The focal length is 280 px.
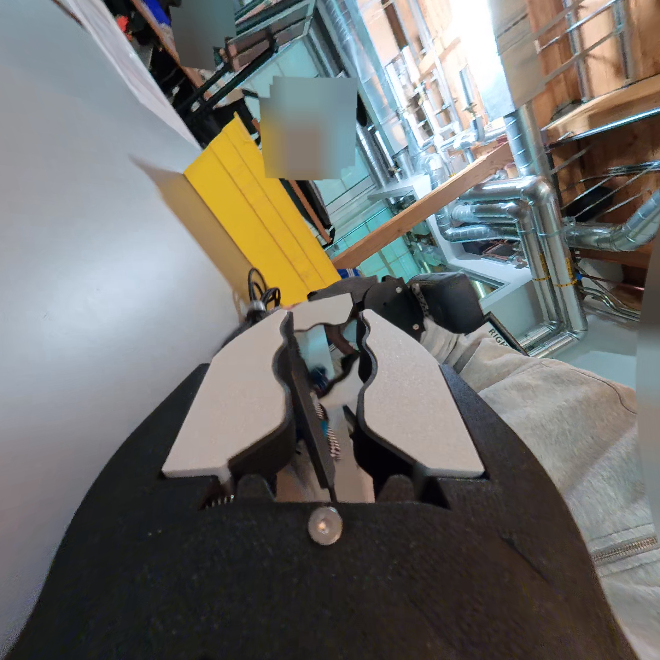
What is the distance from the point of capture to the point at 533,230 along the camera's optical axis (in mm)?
2588

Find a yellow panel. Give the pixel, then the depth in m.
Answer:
(255,219), 0.406 m

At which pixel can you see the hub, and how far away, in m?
[309,414], 0.186 m

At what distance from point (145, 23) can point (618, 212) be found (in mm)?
4445

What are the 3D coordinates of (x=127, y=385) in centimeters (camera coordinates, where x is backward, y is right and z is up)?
(-12.3, -8.7, -2.4)

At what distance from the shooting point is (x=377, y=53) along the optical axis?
3.798 m

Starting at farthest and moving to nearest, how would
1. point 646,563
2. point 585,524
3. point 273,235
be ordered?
1. point 273,235
2. point 585,524
3. point 646,563

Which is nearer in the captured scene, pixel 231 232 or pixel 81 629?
pixel 81 629

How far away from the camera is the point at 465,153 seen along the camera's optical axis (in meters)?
3.587

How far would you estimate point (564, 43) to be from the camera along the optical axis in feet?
7.908

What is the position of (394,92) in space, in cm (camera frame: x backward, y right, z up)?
(-394.1, 88.7, 326.0)

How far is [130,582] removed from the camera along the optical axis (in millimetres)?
43

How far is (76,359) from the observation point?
11.0 cm

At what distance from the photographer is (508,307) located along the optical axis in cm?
319.0

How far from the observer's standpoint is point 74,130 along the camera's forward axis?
8.03 inches

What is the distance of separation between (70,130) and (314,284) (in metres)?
0.298

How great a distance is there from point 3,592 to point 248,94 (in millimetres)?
4676

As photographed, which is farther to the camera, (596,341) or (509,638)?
(596,341)

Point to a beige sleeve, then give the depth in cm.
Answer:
[541, 432], 32.9 cm

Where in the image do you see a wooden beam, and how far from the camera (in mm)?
(412, 216), 2913 mm

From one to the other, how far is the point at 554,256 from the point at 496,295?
780 millimetres
